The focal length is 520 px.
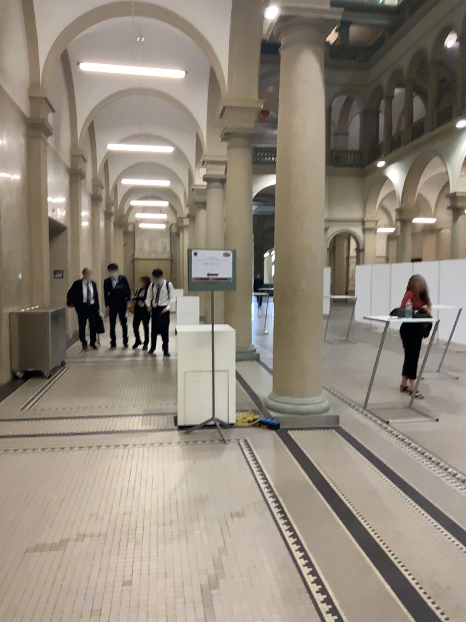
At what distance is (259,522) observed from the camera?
10.7 feet

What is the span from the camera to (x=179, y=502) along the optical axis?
3.51 metres

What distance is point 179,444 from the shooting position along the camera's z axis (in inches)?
190

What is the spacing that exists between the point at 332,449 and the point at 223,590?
234 centimetres

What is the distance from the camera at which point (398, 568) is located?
274cm

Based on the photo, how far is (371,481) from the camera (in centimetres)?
392

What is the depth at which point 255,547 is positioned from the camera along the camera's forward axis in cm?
295

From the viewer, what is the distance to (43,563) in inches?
109

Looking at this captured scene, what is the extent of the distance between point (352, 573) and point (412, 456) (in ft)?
6.61

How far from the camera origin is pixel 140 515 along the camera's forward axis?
3.34 m

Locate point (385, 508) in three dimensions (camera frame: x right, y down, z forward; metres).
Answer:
(1.02, 1.35, 3.44)

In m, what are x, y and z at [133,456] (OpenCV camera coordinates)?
(-0.85, 1.31, 4.43)

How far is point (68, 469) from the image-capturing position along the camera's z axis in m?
4.09

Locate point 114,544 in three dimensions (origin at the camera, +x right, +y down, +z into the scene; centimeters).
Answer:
(-68, 138, 298)
